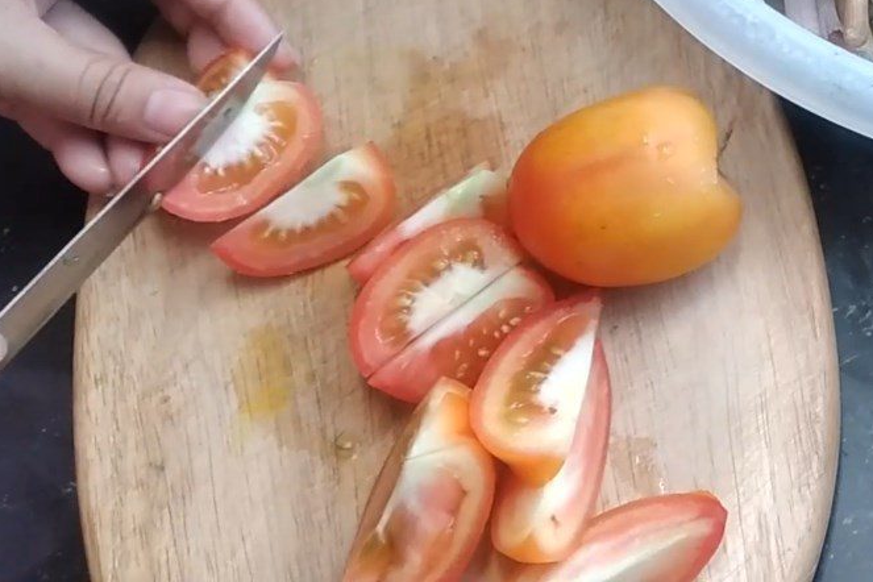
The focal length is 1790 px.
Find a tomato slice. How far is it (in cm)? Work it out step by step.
Position in the image: (564, 494)
Edge pixels: (519, 560), (606, 360)
Size in pixels = √((606 − 519)² + (560 − 360)²) = 218 px
True size ≈ 6.0 cm
Distance from the camera = focal length × true size ÷ size in pixels = 1790 × 6.0 ÷ 218 = 49.3 cm
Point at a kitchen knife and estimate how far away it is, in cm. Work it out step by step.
Position in the image: (125, 211)
Edge pixels: (1, 366), (281, 37)
Size in pixels = √((281 − 1)² + (366 − 37)²) = 432 px
True size ≈ 13.0 cm
Distance from the camera = focal length × true size ÷ size in pixels = 1790 × 13.0 ÷ 432 = 53.9 cm
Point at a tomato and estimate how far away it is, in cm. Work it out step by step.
Position in the image: (624, 191)
Edge pixels: (511, 217), (716, 170)
Size in pixels = √((716 − 511)² + (217 − 170)²) = 210 px
True size ≈ 6.0 cm
Distance from the camera = focal length × true size ÷ size in pixels = 1790 × 6.0 ÷ 210 = 51.1 cm
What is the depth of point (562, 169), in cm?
51.6
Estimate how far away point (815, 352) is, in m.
0.512
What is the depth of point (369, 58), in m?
0.582
